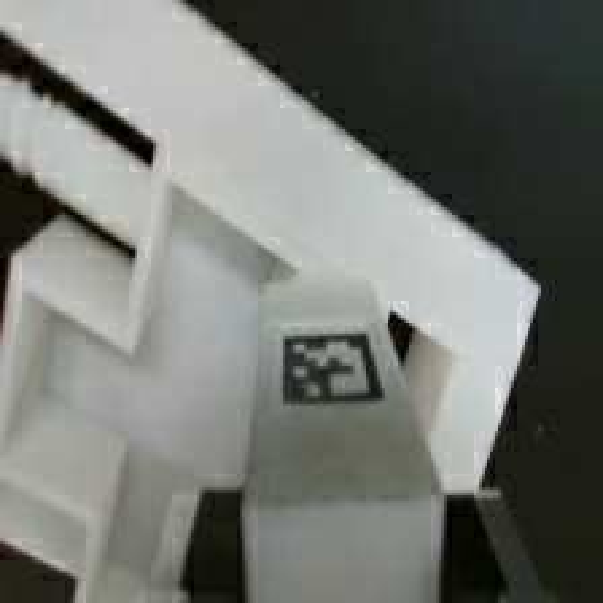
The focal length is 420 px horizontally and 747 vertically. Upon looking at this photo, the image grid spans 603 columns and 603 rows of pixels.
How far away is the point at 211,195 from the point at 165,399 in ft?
0.194

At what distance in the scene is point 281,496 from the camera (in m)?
0.065

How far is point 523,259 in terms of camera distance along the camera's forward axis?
0.518 feet

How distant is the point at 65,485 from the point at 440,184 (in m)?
0.135

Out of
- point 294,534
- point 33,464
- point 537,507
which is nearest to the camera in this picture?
point 294,534

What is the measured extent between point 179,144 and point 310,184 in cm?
3.6

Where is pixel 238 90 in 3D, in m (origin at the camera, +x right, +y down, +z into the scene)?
(-0.018, -0.030, 0.111)

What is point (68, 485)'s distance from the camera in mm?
133

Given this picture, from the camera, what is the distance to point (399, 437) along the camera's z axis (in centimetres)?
7.2

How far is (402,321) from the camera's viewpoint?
155 millimetres

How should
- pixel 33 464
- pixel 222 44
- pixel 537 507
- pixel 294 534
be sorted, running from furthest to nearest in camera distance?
pixel 537 507, pixel 33 464, pixel 222 44, pixel 294 534

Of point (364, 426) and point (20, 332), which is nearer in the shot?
point (364, 426)

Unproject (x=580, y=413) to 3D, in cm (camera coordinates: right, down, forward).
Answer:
(11.1, 2.6, 17.2)

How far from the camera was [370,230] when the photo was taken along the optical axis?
120mm

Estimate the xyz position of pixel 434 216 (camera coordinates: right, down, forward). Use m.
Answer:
(0.037, -0.013, 0.121)

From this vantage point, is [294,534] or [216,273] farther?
[216,273]

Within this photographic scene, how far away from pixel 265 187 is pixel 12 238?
0.090 m

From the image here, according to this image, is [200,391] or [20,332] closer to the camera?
[20,332]

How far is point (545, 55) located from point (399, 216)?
0.069m

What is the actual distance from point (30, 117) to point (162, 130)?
4.0 centimetres

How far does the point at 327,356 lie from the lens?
0.285ft

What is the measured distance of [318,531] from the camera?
0.211 ft

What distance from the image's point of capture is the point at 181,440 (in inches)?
6.23
